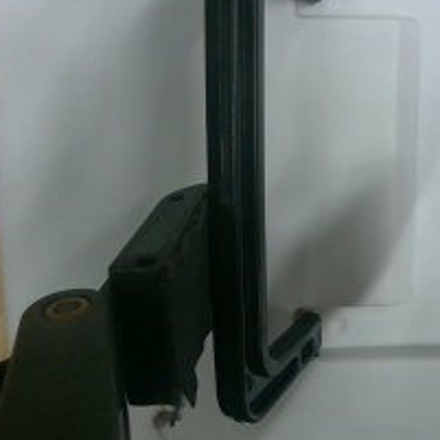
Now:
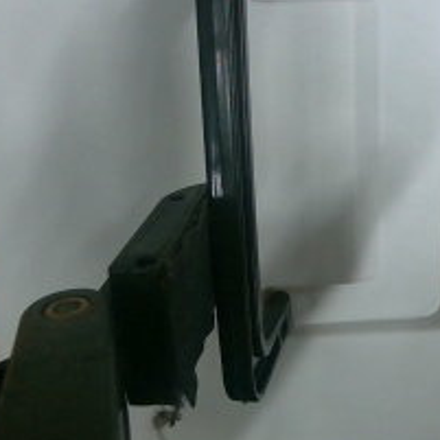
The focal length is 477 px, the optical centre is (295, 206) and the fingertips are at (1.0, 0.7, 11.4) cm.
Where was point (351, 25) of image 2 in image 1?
[394, 42]
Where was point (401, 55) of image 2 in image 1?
out of view
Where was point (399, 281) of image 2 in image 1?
[435, 302]
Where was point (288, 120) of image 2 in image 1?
[324, 134]
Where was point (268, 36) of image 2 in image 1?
[310, 49]
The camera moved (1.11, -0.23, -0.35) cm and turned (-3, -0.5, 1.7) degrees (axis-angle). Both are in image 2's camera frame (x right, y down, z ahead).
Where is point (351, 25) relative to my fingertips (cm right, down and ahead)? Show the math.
Match in image 1: (394, 42)
Lens distortion: small
Without the rotation = (394, 42) rotated by (3, 0.5, -1.7) degrees = (395, 10)
Disparity in x = 395 - 351 = 44 px
Pixels from centre = 395 - 295 = 100 px
Depth = (focal length × move right - pixels from centre × move ahead) / disparity = (477 × 1.11 - 100 × (-0.35)) / 44 = (529.47 - (-35)) / 44 = 564.47 / 44 = 12.8 cm
Right of the camera = (x - centre x) × depth / focal length = (351 - 295) × 12.8 / 477 = 1.5 cm
Down from the camera = (y - centre y) × depth / focal length = (25 - 206) × 12.8 / 477 = -4.9 cm
From the fingertips = (right, down, depth) - fingertips = (1.5, -4.9, 12.8) - (1.0, 0.7, 11.4) = (0.5, -5.6, 1.4) cm
Between the fingers? no
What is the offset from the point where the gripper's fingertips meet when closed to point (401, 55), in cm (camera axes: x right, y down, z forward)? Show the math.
Match in image 1: out of view, so can't triangulate
Depth by eye ≈ 13.1 cm
Right of the camera = (x - centre x) × depth / focal length = (401 - 295) × 13.1 / 477 = 2.9 cm
Down from the camera = (y - centre y) × depth / focal length = (55 - 206) × 13.1 / 477 = -4.1 cm
From the fingertips = (right, down, depth) - fingertips = (2.9, -4.1, 13.1) - (1.0, 0.7, 11.4) = (1.9, -4.8, 1.7) cm
Between the fingers? no
